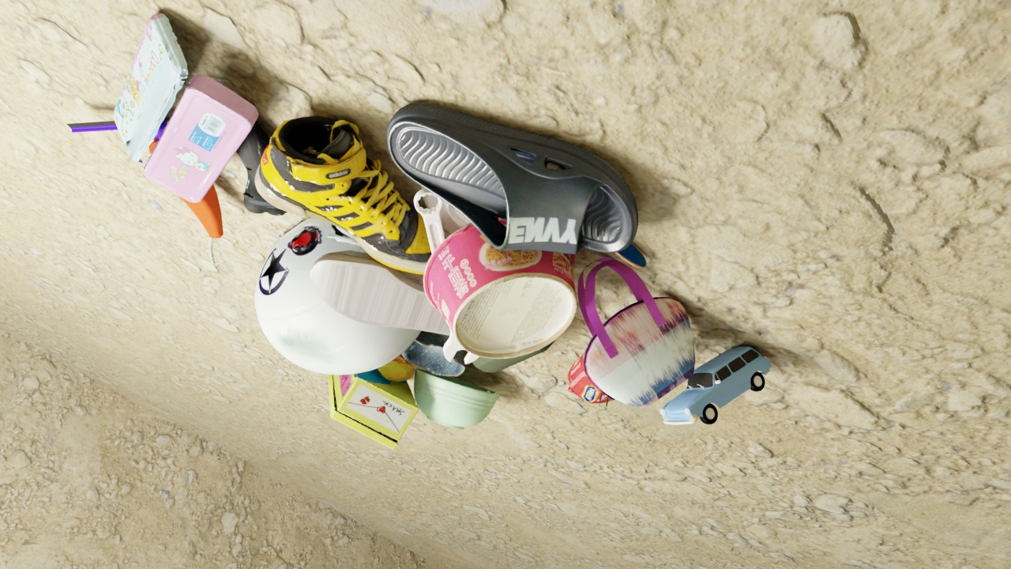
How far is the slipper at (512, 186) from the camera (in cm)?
70.0
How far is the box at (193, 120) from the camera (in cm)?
80.0
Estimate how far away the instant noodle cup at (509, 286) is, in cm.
80.2
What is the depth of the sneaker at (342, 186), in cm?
79.6
